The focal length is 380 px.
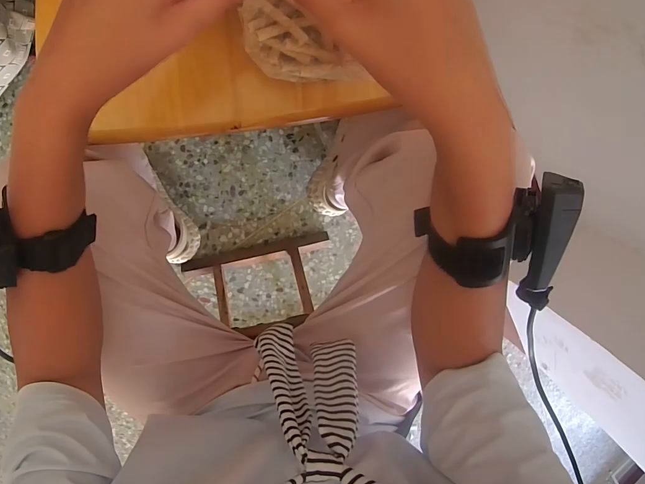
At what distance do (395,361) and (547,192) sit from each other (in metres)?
0.238

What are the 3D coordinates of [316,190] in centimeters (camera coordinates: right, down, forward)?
(-1.0, -9.5, 71.2)

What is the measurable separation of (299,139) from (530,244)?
0.621m

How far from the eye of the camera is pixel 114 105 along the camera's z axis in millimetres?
301

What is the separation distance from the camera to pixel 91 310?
23.4 centimetres

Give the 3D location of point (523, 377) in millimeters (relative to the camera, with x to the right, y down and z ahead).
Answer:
(744, 505, 1191)

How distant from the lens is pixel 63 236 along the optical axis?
0.176 meters

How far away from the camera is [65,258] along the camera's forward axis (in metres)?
0.182

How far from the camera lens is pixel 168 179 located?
0.741 meters

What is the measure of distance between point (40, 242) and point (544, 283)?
0.304m

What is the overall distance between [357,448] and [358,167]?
0.861 feet

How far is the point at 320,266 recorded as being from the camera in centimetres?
85.8

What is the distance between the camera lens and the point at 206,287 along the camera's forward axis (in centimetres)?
82.0

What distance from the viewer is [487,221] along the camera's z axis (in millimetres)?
196

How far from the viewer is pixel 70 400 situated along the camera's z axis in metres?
0.200

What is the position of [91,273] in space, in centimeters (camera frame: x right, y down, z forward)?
(-15.7, 2.6, 22.8)
